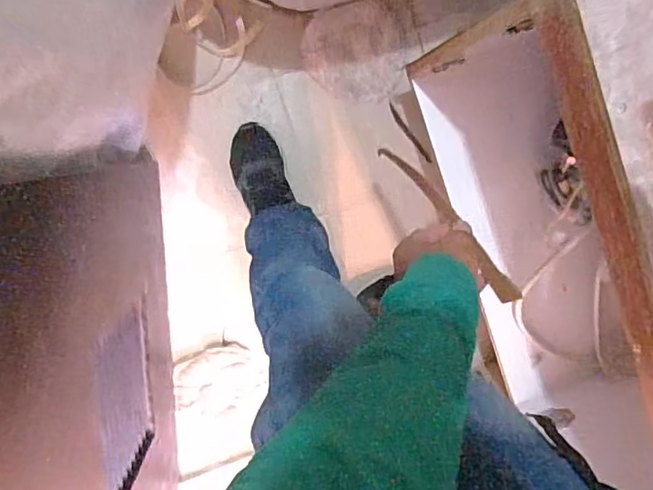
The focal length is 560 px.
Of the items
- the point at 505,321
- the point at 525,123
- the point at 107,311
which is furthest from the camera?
the point at 505,321

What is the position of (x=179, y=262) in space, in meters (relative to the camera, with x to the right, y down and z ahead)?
(-0.309, 0.036, 1.171)

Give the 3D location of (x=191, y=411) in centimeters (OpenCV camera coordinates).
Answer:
(-29.4, 36.0, 122.7)

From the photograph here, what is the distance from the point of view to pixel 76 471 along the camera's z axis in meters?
0.74

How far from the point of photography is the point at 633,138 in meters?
0.42

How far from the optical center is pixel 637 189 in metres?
0.43

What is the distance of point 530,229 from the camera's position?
3.189ft

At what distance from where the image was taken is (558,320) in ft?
3.28

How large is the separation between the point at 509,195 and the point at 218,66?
0.60m

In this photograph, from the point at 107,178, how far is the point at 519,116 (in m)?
0.65

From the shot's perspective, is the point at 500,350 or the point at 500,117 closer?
the point at 500,117

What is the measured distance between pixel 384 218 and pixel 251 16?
1.598 feet

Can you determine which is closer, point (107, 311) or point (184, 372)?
point (107, 311)

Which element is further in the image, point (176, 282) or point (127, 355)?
point (176, 282)

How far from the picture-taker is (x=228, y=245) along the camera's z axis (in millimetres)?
1188

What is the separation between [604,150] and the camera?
0.45 metres

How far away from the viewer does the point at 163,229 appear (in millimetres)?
1144

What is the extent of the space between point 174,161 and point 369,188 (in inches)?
16.03

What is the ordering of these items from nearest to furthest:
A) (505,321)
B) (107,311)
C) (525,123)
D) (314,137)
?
(107,311) → (525,123) → (505,321) → (314,137)

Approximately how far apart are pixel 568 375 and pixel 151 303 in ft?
2.52

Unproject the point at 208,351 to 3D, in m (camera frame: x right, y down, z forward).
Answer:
(-0.256, 0.228, 1.213)

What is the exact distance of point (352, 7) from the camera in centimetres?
105.6

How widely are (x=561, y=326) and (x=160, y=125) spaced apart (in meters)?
0.83
